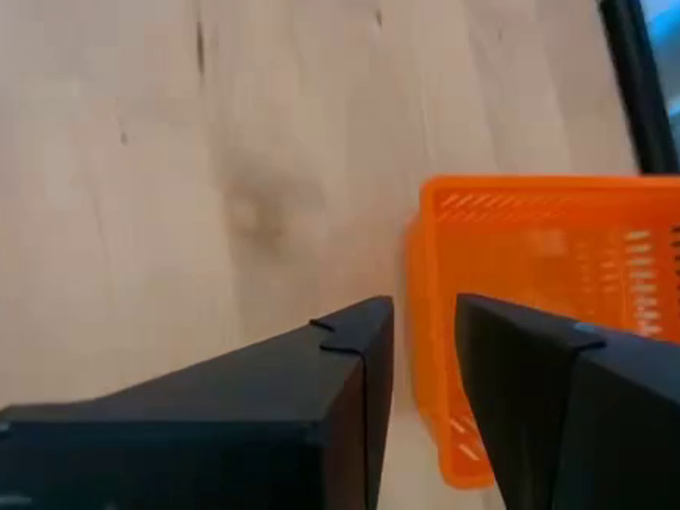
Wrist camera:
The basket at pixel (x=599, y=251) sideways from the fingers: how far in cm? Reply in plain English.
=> From here, 12.7cm right.
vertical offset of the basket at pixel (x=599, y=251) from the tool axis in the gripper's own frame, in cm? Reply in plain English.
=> Go 5.9cm down.
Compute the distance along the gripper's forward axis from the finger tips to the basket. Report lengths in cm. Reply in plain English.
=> 18.6cm from the fingertips.
